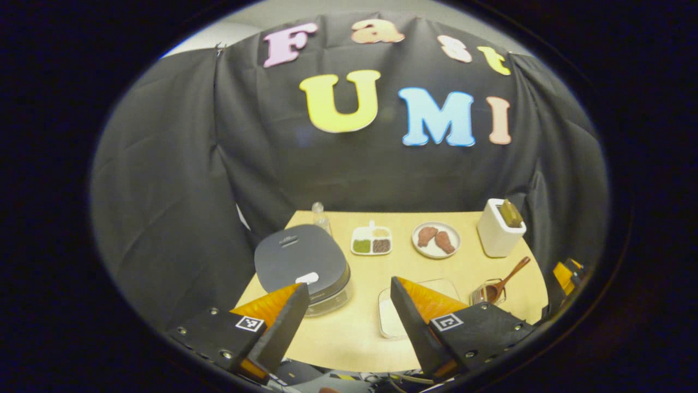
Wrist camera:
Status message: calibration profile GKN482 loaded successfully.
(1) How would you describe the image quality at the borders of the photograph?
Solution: The borders are black because the wide-angle lens produces a rounded field of view with heavy vignetting.
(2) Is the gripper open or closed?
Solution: It is open.
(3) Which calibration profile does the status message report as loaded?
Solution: The status message reports that calibration profile GKN482 was loaded.
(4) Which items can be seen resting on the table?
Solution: Dark-lidded appliance, clear bottle, divided dish, plate of brown food, white container, brown spoon, pale tray
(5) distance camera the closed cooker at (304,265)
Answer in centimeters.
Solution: ~40.4cm
